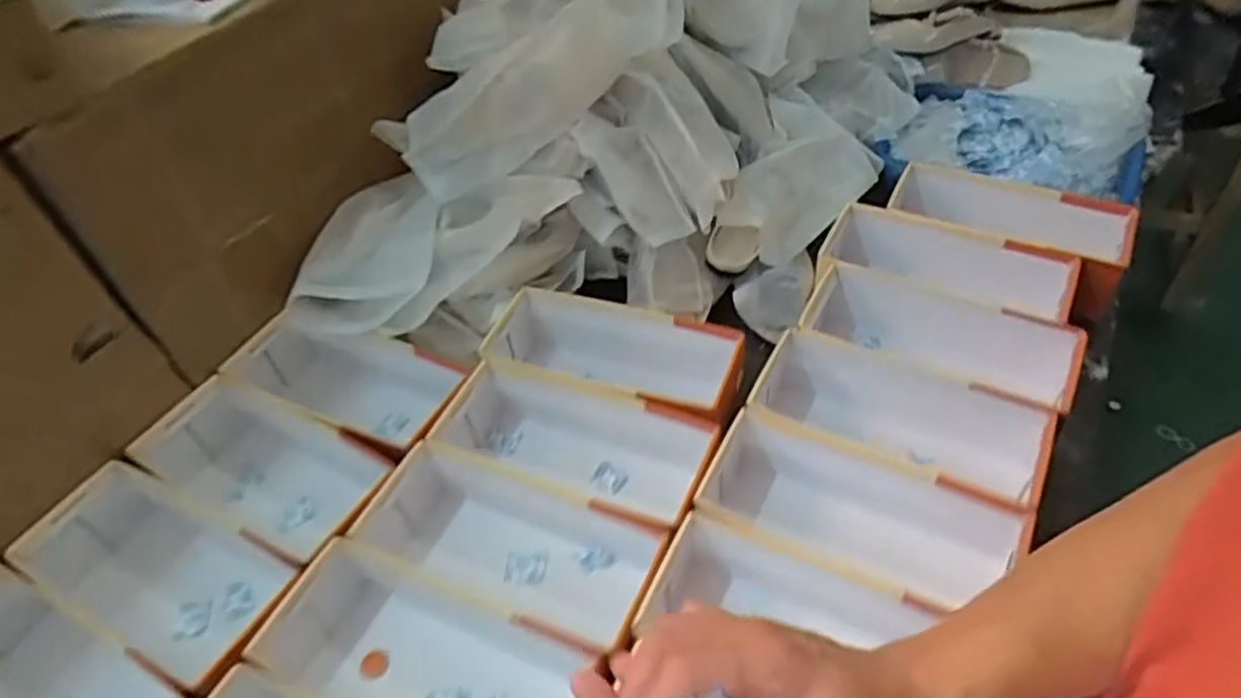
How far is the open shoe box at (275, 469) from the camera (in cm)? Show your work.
Endpoints: (171, 409), (349, 520)
Real size ≈ 22.3 cm
Size in the image = √((349 − 171)² + (520 − 409)²) = 210 px
Focal length ≈ 750 px
Depth = focal length × real size ÷ size in the image = 750 × 22.3 ÷ 210 = 79.6 cm
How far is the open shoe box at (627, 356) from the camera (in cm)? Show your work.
Endpoints: (500, 316), (739, 382)
Real size ≈ 28.6 cm
Size in the image = √((739 − 500)² + (382 − 316)²) = 248 px
Depth = focal length × real size ÷ size in the image = 750 × 28.6 ÷ 248 = 86.5 cm
